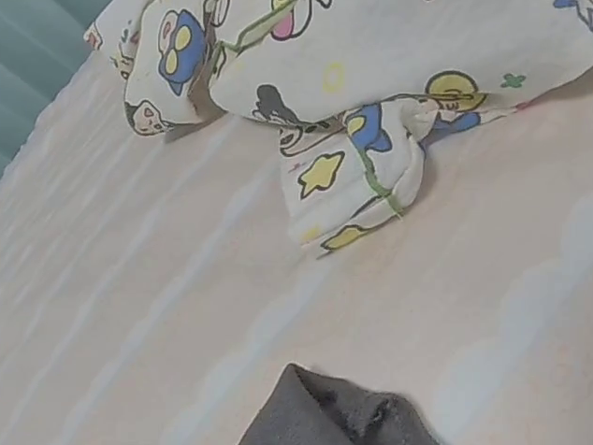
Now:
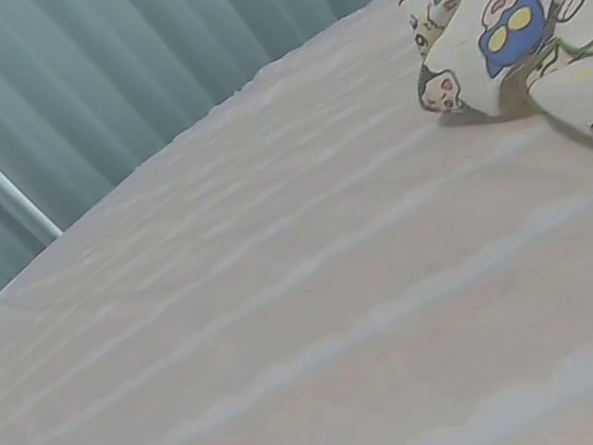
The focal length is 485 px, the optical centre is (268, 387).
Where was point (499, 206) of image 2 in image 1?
[206, 205]
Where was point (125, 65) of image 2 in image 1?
out of view
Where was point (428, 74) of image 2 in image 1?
[131, 108]
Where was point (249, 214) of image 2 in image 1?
[42, 272]
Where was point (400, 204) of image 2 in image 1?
[141, 228]
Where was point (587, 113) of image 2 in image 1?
[245, 105]
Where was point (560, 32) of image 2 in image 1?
[220, 35]
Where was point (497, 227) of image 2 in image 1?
[205, 226]
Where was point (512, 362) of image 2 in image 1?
[221, 339]
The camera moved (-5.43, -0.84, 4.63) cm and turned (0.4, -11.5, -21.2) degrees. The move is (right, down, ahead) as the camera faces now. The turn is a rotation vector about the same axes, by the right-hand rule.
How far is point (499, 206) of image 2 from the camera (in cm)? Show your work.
Match in image 1: (206, 205)
Lens distortion: too large to triangulate
Depth by eye: about 20.7 cm
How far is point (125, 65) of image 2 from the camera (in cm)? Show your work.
Match in image 1: out of view, so can't triangulate
Depth by eye: about 117.9 cm
